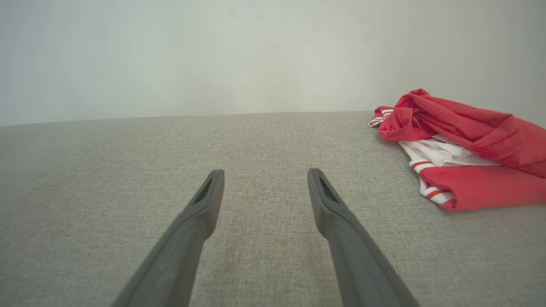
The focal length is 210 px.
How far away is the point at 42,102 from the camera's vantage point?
0.548 meters

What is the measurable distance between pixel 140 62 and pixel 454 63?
2.342 feet

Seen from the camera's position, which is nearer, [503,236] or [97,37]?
[503,236]

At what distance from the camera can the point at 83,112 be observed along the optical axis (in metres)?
0.558

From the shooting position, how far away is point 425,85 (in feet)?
1.571

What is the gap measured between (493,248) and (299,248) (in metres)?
0.129

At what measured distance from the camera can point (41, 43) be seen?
0.469m

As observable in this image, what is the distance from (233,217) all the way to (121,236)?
0.080 m

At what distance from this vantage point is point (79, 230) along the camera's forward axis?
0.498 ft

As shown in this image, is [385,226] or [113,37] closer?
[385,226]

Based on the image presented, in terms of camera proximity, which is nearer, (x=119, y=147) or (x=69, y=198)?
(x=69, y=198)

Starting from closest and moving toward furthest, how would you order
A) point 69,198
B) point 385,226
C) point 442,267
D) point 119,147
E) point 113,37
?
1. point 442,267
2. point 385,226
3. point 69,198
4. point 119,147
5. point 113,37

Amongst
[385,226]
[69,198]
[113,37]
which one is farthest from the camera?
[113,37]

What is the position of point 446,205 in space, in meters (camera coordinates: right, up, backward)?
(0.130, -0.040, -0.152)

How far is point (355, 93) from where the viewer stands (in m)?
0.497

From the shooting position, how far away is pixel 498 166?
0.583 feet

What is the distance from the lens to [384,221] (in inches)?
5.92

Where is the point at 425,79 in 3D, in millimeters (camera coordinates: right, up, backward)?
(352, 166, -472)

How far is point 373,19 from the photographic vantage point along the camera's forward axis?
0.418 m

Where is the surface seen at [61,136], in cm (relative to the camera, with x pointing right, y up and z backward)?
(-30.6, 2.2, -29.4)

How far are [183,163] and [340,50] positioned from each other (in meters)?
0.408

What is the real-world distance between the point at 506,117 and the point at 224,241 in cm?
24.0

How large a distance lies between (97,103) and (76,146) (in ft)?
1.219
